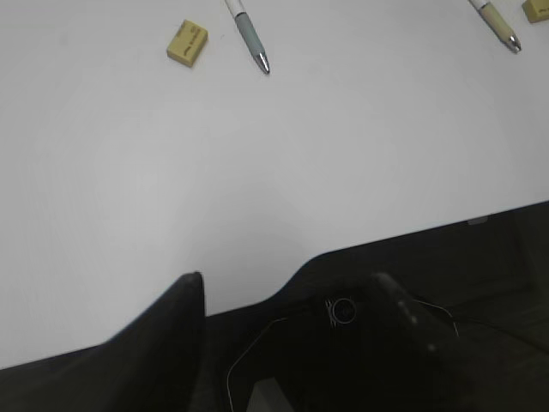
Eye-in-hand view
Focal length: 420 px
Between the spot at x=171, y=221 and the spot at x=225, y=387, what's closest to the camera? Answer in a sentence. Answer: Measured from the camera, the closer of the spot at x=171, y=221 and the spot at x=225, y=387 is the spot at x=171, y=221.
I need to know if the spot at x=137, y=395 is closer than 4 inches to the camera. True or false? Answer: true
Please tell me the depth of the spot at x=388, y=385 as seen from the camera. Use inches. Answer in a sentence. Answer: Looking through the camera, the spot at x=388, y=385 is about 3.9 inches away.
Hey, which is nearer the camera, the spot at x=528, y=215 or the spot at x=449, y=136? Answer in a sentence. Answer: Between the spot at x=528, y=215 and the spot at x=449, y=136, the one that comes first in depth is the spot at x=449, y=136.
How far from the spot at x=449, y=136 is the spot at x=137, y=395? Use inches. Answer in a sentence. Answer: distance from the spot at x=137, y=395 to the spot at x=449, y=136 is roughly 14.1 inches
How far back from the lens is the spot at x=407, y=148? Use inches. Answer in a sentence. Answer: Along the camera's viewing axis, the spot at x=407, y=148 is 14.3 inches out.
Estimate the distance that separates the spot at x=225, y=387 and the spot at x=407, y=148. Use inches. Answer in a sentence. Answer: Measured in 3D, the distance from the spot at x=225, y=387 to the spot at x=407, y=148 is 30.6 inches.
